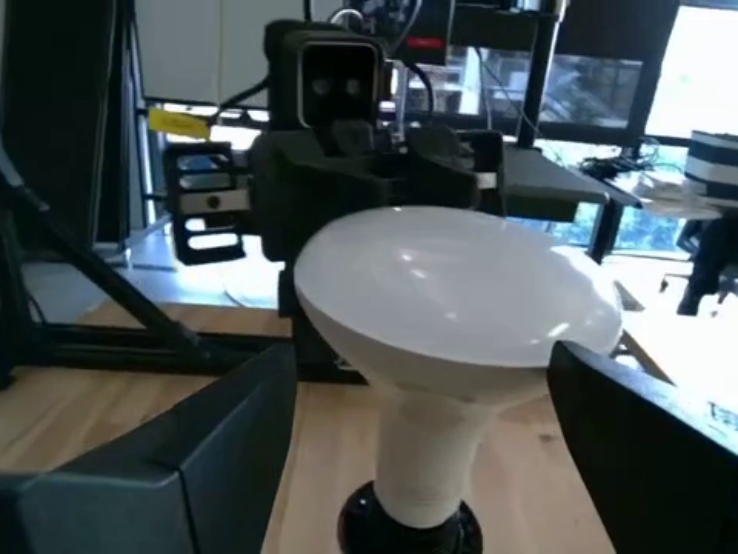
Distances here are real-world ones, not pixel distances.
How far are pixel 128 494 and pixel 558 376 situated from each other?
81 mm

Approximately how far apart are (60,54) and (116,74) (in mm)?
238

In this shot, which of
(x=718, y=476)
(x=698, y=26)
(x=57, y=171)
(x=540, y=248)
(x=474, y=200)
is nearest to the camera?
(x=718, y=476)

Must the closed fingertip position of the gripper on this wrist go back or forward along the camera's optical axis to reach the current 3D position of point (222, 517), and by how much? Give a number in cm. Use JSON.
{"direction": "back", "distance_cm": 3.9}

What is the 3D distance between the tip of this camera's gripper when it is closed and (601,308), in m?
0.06

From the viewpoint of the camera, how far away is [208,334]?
0.66 m

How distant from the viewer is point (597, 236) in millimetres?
2225

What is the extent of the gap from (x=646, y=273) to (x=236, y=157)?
3.13m

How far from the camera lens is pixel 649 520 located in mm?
72

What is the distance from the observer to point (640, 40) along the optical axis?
288.4 cm

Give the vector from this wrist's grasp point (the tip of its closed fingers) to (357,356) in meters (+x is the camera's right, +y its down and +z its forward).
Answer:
(-0.016, 0.001, 0.019)

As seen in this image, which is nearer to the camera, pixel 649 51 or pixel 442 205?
pixel 442 205

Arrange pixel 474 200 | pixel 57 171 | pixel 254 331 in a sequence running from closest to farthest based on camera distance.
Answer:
pixel 474 200, pixel 254 331, pixel 57 171

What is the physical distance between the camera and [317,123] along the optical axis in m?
0.26

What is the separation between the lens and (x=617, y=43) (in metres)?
2.90

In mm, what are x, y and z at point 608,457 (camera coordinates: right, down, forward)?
(40, 30, 83)

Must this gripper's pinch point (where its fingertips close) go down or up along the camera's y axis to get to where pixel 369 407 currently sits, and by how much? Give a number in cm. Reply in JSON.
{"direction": "down", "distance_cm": 13.1}

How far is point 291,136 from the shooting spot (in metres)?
0.22

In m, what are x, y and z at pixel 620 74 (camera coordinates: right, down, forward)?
(1.512, -1.216, 2.963)

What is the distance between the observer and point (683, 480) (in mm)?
65

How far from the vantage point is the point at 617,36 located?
288.8 cm

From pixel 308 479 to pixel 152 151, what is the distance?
2706mm

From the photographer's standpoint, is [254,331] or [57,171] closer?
[254,331]

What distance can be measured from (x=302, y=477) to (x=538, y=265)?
395mm

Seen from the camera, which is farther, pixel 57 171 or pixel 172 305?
pixel 57 171

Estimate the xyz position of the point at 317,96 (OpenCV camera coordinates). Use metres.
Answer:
(-0.026, -0.092, 0.254)

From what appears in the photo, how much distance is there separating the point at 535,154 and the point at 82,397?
102.3 cm
